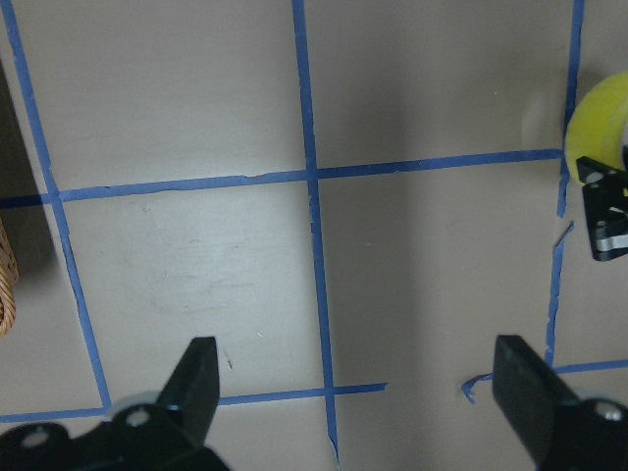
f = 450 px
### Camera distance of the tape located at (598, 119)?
14.1 inches

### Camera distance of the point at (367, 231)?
17.2 inches

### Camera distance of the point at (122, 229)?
16.9 inches

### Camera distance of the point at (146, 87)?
15.7 inches

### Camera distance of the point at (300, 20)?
15.4 inches

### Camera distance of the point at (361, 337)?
18.2 inches

